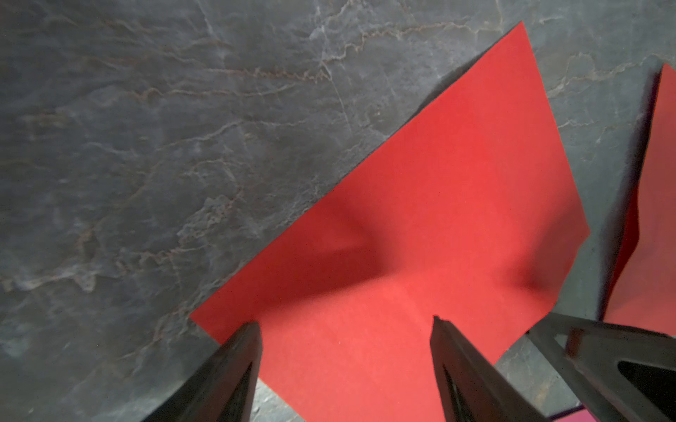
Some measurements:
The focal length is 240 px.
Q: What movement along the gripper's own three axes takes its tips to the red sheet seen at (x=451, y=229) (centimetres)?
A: right: 5.9, up: 2.0, forward: 4.5
